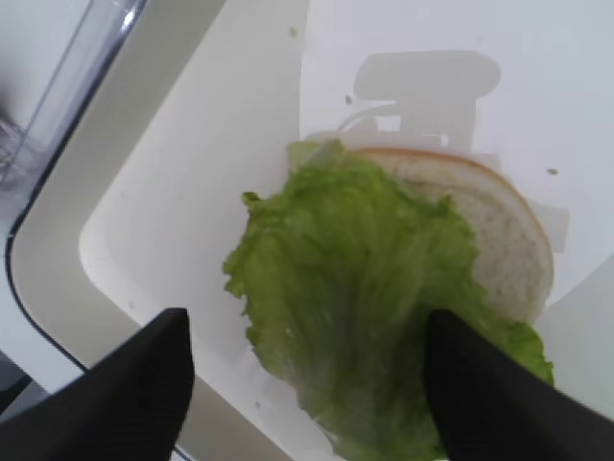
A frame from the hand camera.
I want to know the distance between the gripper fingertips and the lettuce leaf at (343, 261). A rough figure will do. 23 millimetres
